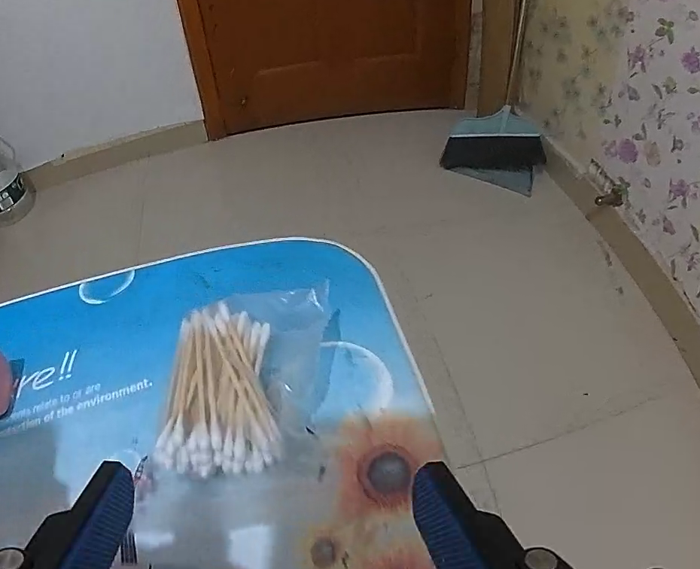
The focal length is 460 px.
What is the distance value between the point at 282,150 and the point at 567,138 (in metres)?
0.859

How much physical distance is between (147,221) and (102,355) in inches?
42.29

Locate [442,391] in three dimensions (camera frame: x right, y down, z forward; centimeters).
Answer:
(17.1, 19.0, 81.2)

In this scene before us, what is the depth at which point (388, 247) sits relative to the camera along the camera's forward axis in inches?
42.16

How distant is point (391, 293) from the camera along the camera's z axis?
3.200ft

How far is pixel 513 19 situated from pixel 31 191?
1625 mm

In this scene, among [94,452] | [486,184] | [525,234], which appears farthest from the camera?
[486,184]

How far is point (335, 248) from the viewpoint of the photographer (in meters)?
0.248

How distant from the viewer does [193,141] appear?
55.53 inches

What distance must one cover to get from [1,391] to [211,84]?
1.339 m

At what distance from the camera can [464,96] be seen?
1563mm

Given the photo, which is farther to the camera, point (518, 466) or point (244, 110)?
point (244, 110)

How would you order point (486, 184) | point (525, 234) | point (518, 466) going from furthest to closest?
point (486, 184)
point (525, 234)
point (518, 466)

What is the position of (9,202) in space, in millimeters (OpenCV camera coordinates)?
(-1052, -301, 1150)

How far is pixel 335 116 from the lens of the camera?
1500 millimetres

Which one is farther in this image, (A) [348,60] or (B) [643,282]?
(A) [348,60]

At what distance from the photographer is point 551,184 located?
1271 millimetres

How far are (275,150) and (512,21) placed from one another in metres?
0.838

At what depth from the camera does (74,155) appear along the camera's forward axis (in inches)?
50.95

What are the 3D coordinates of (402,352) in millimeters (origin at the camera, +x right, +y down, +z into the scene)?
(23, 29, 200)

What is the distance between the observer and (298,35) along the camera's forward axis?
125.9 centimetres

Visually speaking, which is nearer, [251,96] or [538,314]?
[538,314]

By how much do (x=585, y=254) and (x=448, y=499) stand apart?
3.765 ft
